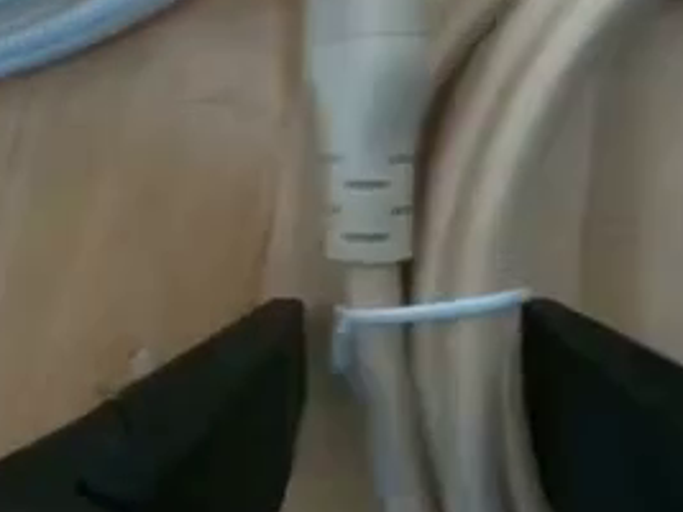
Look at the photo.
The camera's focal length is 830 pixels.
i need the depth for the surface at x=633, y=490
(in cm)
Answer:
8.0 centimeters
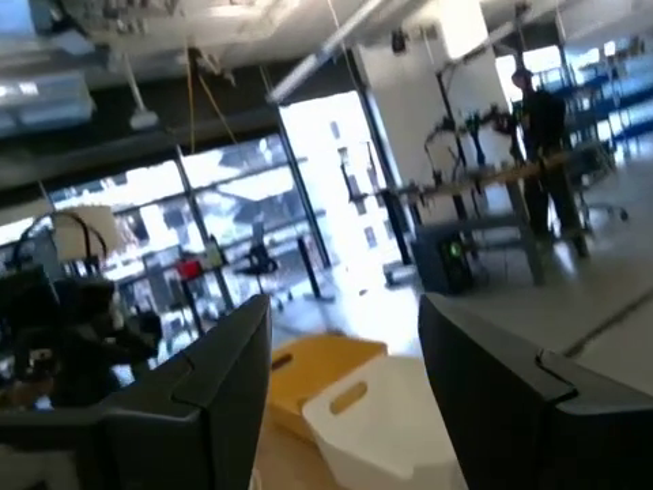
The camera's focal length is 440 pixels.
i need the depth for the surface at x=109, y=336
(in cm)
Answer:
54.0 centimeters
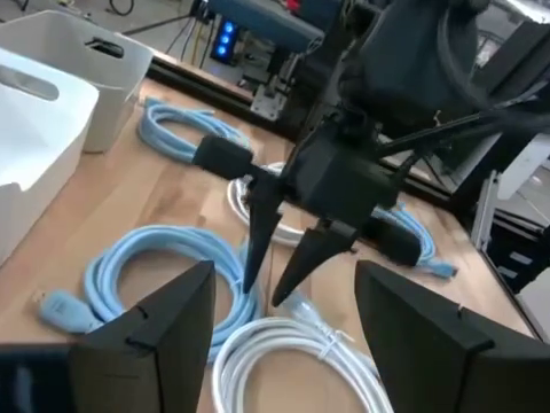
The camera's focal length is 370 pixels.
i need the depth for the surface at x=313, y=171
(in cm)
Answer:
24.8 centimeters
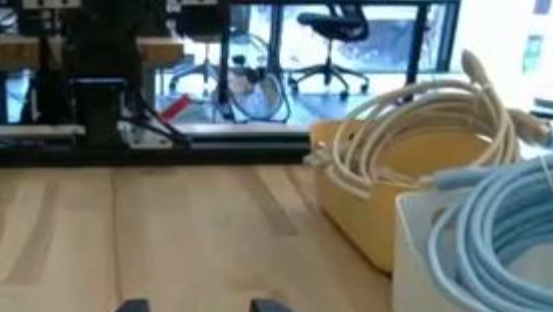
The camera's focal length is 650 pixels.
i need the depth for the surface at x=432, y=21
(in cm)
Answer:
462.4 centimeters
